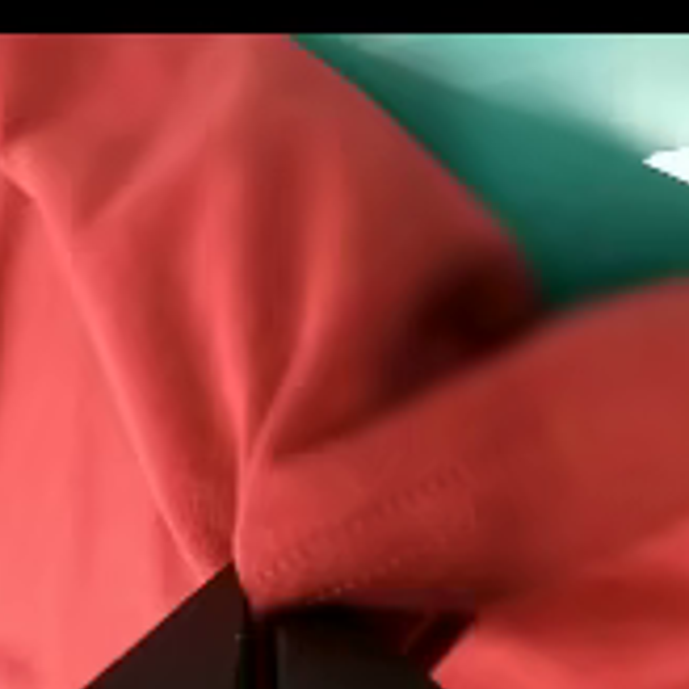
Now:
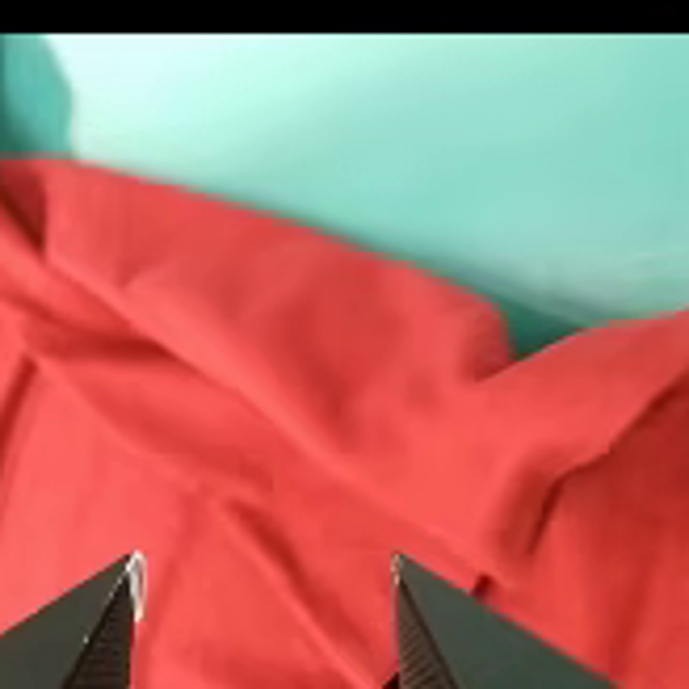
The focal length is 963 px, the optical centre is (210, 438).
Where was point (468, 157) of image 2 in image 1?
out of view
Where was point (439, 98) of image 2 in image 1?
out of view
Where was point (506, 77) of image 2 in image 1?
out of view
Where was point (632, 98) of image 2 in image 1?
out of view
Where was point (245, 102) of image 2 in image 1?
out of view
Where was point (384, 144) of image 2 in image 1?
out of view
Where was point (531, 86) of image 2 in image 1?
out of view
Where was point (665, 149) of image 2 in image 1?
out of view
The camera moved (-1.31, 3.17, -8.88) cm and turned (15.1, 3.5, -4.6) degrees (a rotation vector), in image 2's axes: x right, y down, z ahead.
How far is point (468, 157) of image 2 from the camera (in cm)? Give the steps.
In image 1: out of view, so can't triangulate
Depth by eye ≈ 35.6 cm
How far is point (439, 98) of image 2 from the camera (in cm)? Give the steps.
In image 1: out of view, so can't triangulate
Depth by eye ≈ 36.4 cm
